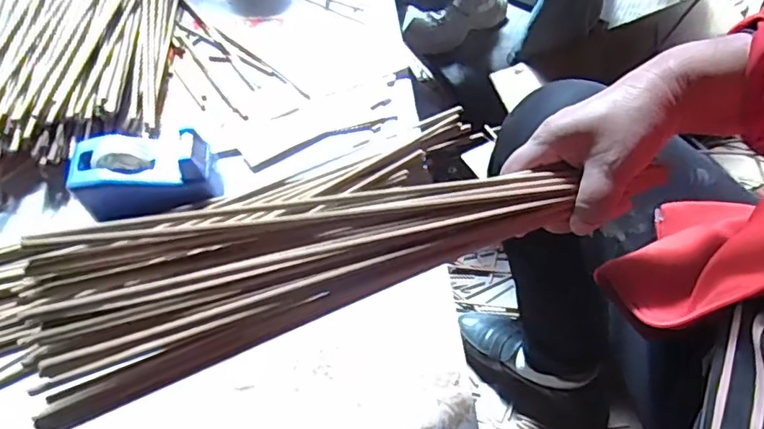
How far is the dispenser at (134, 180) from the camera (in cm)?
45.2
